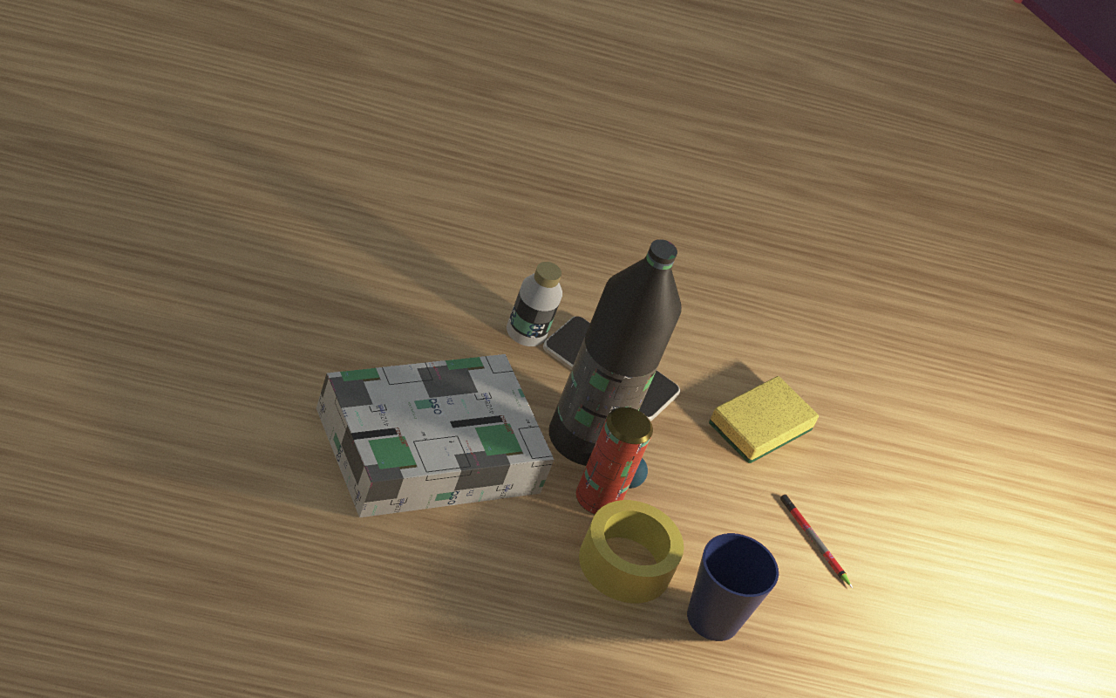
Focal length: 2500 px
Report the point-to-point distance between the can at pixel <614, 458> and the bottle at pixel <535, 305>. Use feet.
About 0.9 feet
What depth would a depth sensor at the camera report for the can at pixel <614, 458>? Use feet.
About 9.0 feet
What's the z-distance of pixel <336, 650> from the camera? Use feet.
About 8.5 feet
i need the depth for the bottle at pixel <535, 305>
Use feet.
About 9.5 feet
